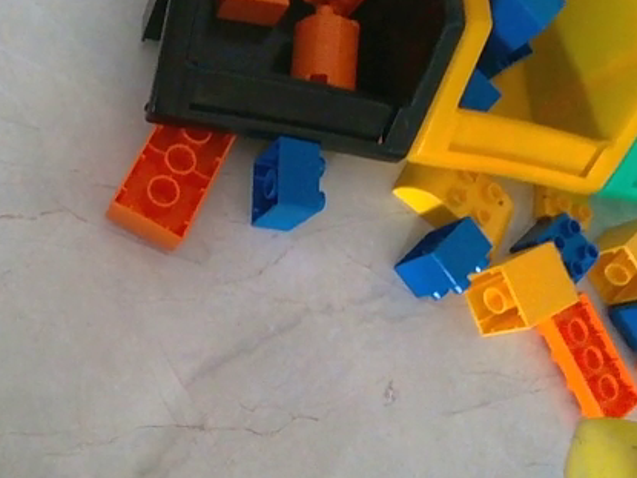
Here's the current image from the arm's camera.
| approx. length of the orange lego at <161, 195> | 51 millimetres |
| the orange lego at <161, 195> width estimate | 30 millimetres |
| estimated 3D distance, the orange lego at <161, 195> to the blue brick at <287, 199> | 51 millimetres |
